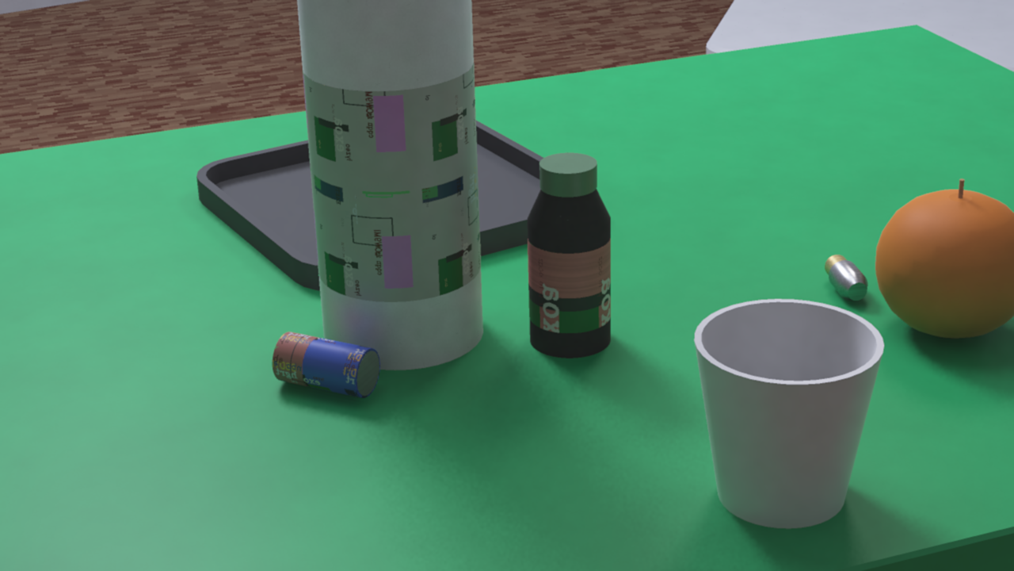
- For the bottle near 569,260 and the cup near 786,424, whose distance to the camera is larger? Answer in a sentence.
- The more distant is the bottle.
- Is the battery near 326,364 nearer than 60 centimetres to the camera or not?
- No.
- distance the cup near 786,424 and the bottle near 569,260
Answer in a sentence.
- I'd say 19.7 centimetres.
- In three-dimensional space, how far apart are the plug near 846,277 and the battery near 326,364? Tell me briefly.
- ~29.9 centimetres
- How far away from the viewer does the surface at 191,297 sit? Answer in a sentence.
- The surface at 191,297 sits about 100.6 centimetres away.
